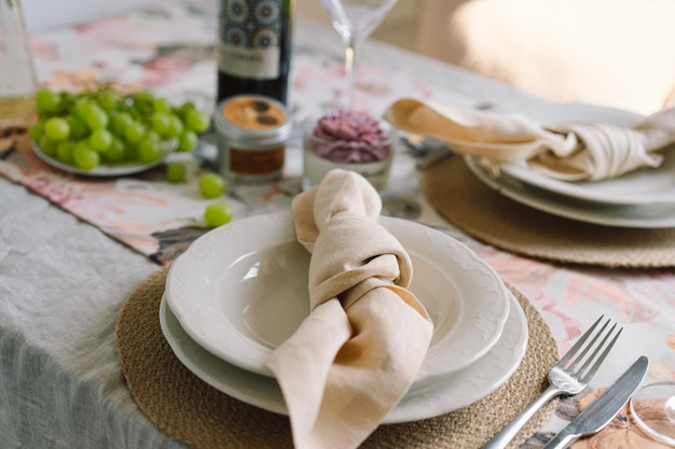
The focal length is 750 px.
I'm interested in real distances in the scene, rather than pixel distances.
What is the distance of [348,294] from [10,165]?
534mm

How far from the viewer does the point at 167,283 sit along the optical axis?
0.58m

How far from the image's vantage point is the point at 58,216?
0.81m

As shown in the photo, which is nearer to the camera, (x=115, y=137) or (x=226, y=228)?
(x=226, y=228)

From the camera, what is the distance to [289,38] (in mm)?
956

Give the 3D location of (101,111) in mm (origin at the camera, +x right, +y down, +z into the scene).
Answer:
(-275, -132, 878)

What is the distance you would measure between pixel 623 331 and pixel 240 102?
0.51 metres

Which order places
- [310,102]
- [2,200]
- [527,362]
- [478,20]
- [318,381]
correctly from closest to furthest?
[318,381], [527,362], [2,200], [310,102], [478,20]

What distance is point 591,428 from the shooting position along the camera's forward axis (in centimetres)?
54

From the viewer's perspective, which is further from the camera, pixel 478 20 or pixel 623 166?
pixel 478 20

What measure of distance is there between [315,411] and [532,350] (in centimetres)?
24

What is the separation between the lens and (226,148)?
2.94 ft

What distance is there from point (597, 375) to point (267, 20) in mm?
557

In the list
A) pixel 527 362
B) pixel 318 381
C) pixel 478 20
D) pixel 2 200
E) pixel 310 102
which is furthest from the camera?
pixel 478 20

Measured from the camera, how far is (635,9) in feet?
6.26

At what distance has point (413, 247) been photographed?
0.69 meters

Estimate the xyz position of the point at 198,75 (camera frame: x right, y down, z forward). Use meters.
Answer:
(-0.22, -0.24, 1.20)

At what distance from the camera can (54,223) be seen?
79 cm

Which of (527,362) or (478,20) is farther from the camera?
(478,20)

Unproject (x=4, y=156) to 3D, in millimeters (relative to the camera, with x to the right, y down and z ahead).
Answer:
(-406, -83, 917)

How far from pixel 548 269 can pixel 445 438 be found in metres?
0.32

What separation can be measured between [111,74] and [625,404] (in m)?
0.90

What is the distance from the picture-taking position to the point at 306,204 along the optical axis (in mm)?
715
